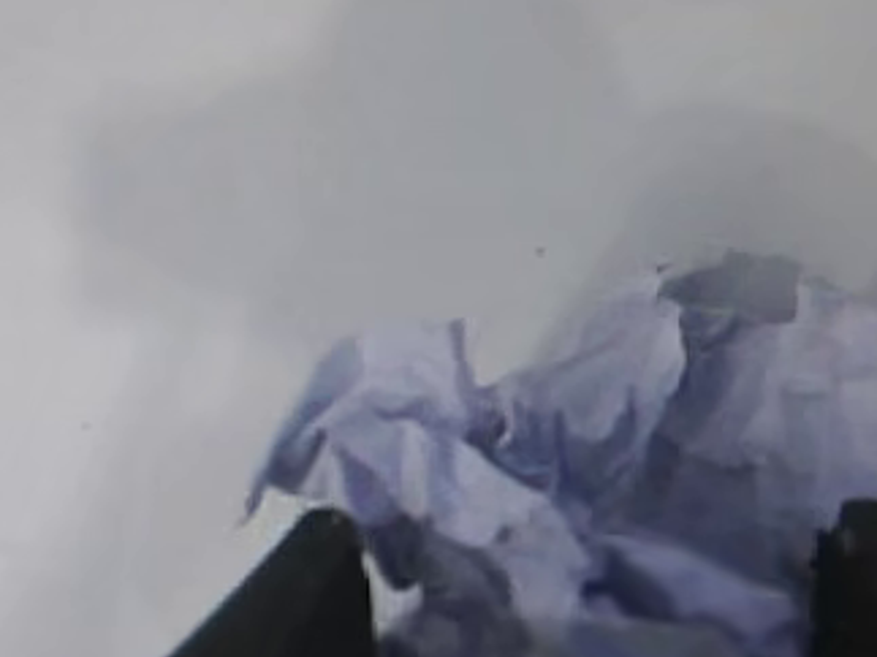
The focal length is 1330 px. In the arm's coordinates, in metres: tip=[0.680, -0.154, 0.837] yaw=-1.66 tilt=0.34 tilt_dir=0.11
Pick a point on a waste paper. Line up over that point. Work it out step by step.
Waste paper: pixel (685, 549)
Spot straight below the gripper: (585, 547)
Offset right in the image ~ 0.010 m
Offset up in the image ~ 0.002 m
Image right, in the arm's axes = (cos(yaw), sin(yaw)) = (cos(-1.66), sin(-1.66)) = (-0.089, -0.996)
Image up, in the arm's axes = (-sin(yaw), cos(yaw)) = (0.996, -0.089)
Move = offset right * image right + offset up * image up = 0.010 * (-0.089, -0.996) + 0.002 * (0.996, -0.089) = (0.001, -0.010) m
Target = tip + move = (0.680, -0.154) + (0.001, -0.010) = (0.681, -0.164) m
Distance to move = sqrt(0.001**2 + (-0.010)**2) = 0.010 m
Lined up before the move (within 0.02 m)? 0.010 < 0.02, so yes
